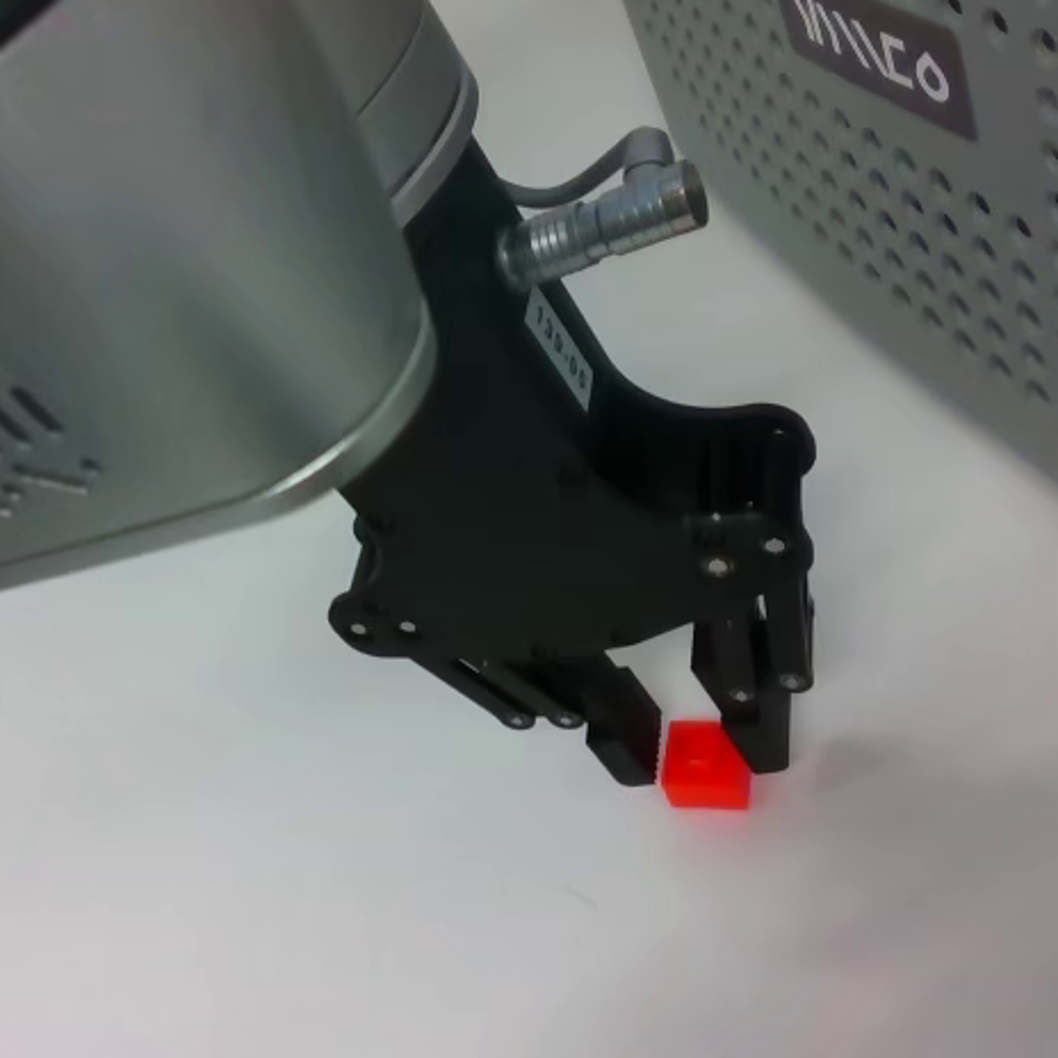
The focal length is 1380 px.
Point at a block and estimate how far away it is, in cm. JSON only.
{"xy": [705, 767], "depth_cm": 28.0}
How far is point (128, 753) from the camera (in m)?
0.36
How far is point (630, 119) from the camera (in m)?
0.44
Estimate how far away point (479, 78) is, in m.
0.49
